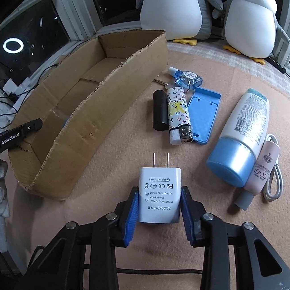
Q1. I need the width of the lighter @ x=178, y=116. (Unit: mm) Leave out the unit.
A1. 22

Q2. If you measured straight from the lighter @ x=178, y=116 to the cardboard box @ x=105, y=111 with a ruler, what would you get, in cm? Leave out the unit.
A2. 7.6

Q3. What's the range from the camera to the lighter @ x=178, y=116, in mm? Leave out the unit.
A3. 140

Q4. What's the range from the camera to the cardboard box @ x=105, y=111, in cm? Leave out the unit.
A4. 12.6

